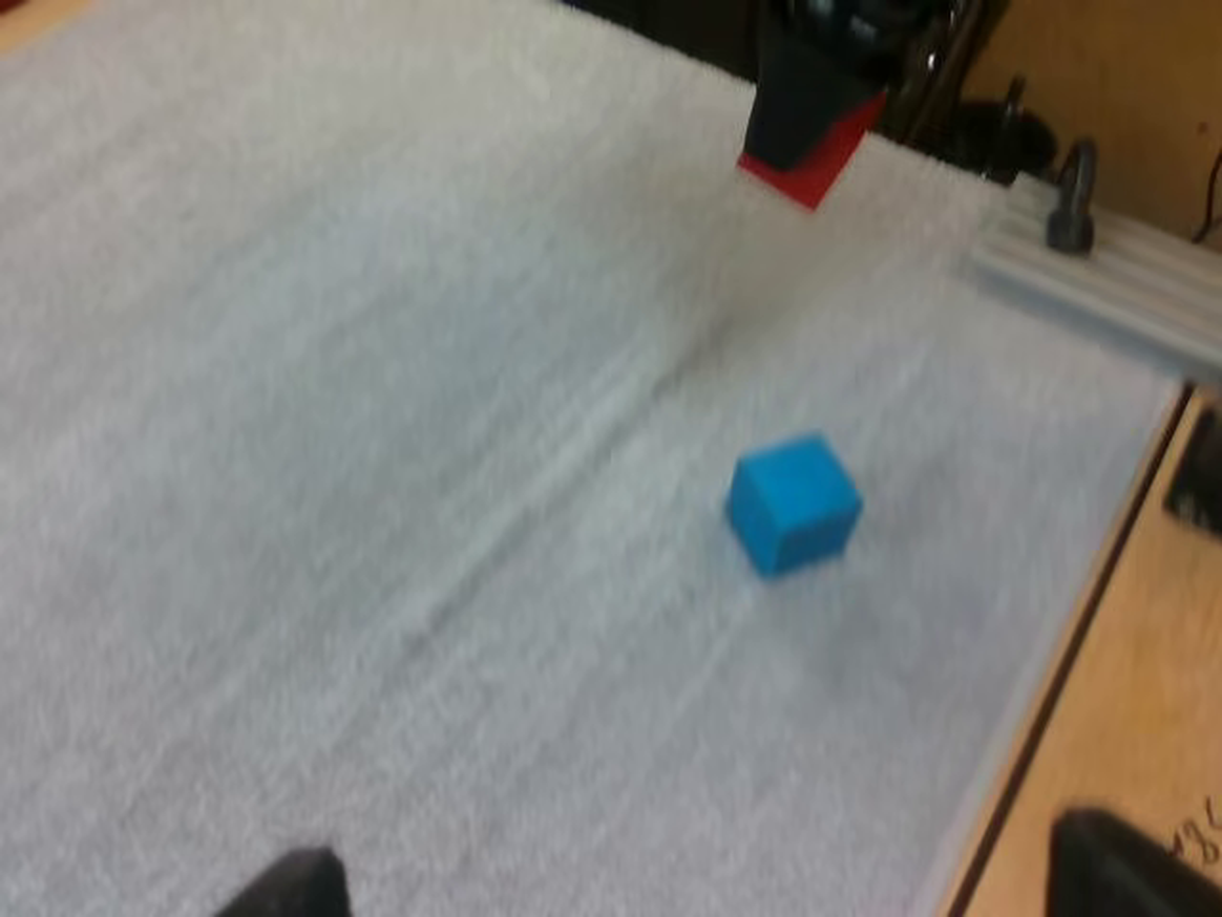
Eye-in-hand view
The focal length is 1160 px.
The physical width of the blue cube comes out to 55 millimeters.
